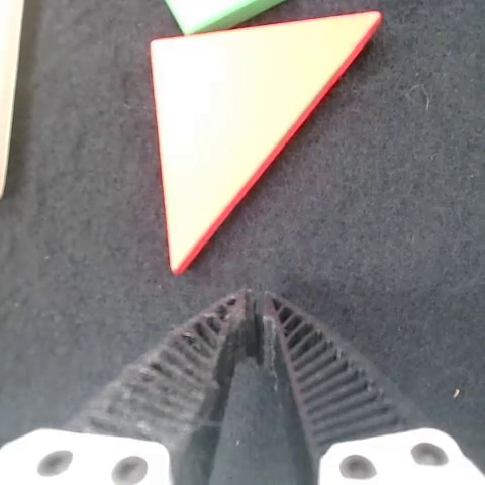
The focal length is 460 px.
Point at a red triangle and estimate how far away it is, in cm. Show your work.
Location: (231, 121)
Endpoints: (151, 41), (283, 147)
Size in pixels = √((283 - 151)² + (147 - 41)²) = 169 px
Actual size ≈ 4.9 cm
Depth = focal length · actual size / size in pixels = 460 · 4.9 / 169 = 13.3 cm
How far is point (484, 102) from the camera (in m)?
0.139
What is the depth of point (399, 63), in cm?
14.0
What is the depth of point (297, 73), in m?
0.132
